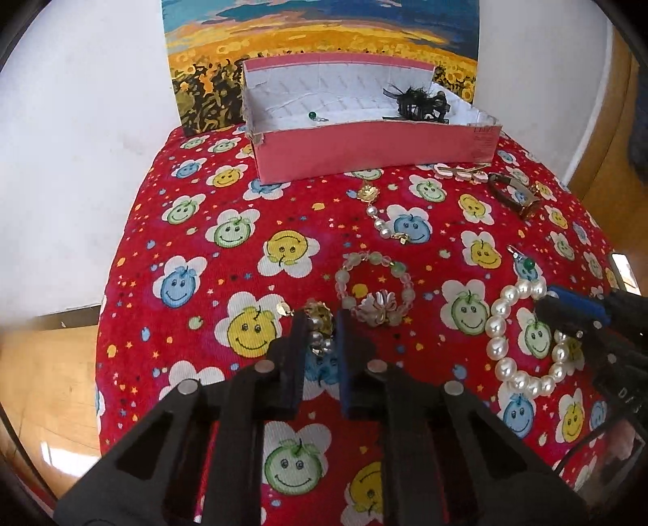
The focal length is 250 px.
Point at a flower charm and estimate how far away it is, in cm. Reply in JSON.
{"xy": [374, 311], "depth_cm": 12.7}
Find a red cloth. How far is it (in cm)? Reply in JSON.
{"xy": [152, 344], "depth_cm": 11.5}
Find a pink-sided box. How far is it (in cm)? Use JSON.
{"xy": [340, 86], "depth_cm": 27.7}
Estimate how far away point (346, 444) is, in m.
0.09
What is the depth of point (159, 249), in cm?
15.5
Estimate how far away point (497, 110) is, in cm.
39.2
